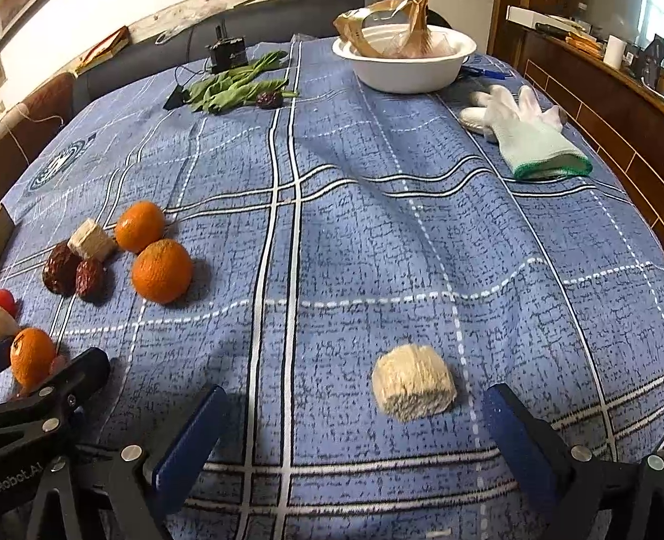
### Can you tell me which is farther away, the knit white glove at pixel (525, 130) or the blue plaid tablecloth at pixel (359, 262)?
The knit white glove is more distant.

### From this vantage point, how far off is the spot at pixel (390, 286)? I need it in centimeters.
Estimated at 13.7 centimeters.

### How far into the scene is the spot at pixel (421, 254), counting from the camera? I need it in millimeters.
Around 142 millimeters.

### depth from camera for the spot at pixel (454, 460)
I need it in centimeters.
Roughly 8.8 centimeters.

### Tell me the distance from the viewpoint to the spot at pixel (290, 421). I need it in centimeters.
Estimated at 10.5 centimeters.

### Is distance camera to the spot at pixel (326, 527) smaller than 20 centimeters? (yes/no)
yes

